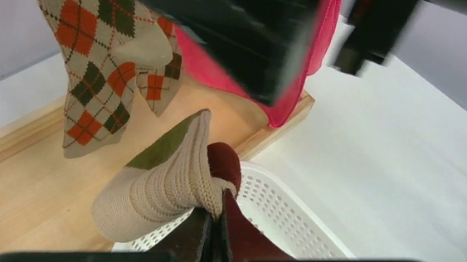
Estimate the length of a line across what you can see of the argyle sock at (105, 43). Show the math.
Physical size ≈ 9.6 cm
Opposite edges: (62, 53), (174, 30)
Size in pixels = √((174 − 62)² + (53 − 30)²) = 114 px
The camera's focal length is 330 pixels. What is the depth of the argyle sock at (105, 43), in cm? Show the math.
Distance = focal length × physical size / size in pixels = 330 × 9.6 / 114 = 27.8 cm
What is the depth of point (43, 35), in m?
0.56
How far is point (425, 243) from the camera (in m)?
0.49
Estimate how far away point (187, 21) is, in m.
0.12
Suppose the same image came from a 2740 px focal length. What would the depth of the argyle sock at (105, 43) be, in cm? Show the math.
Distance = focal length × physical size / size in pixels = 2740 × 9.6 / 114 = 230.7 cm
